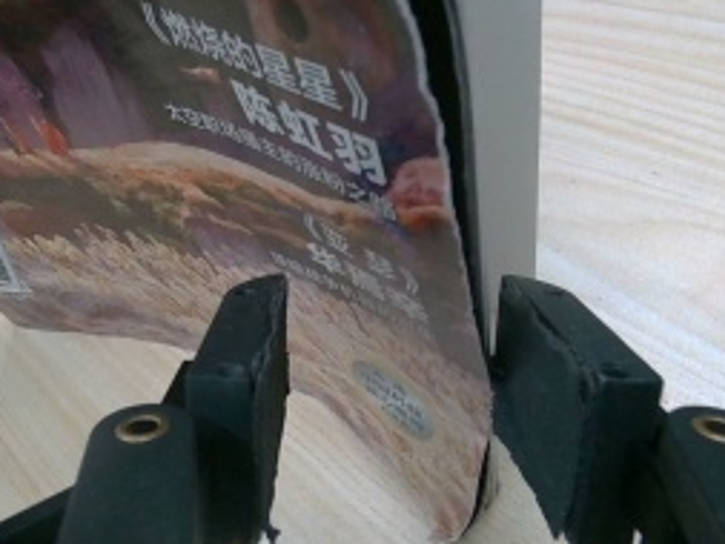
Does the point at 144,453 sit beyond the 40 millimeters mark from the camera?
Yep

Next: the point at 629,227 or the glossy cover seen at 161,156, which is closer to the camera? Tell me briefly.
The glossy cover seen at 161,156 sits closer.

